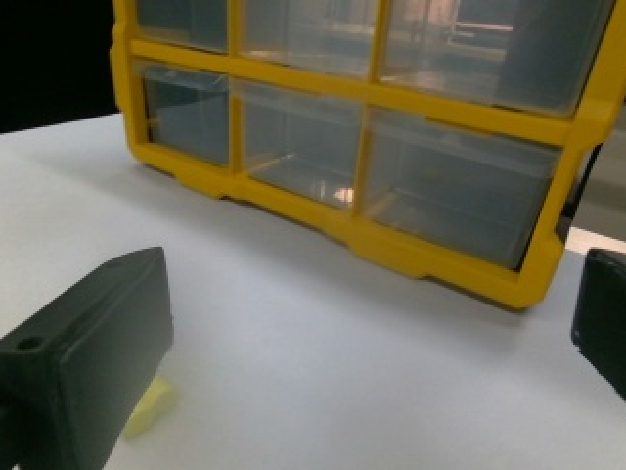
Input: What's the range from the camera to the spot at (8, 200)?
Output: 13.8 inches
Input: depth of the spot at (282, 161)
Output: 13.4 inches
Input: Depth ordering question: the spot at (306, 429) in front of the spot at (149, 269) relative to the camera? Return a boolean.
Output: false
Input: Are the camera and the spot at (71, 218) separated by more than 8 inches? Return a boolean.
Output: true
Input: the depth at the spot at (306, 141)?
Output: 12.6 inches
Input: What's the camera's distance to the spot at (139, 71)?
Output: 14.9 inches
